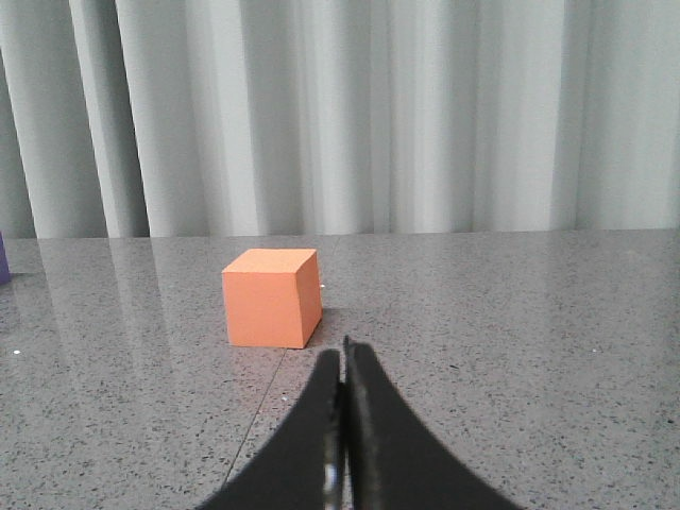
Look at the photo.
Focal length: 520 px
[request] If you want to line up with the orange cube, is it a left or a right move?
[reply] left
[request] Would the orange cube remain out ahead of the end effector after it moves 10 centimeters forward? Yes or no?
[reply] yes
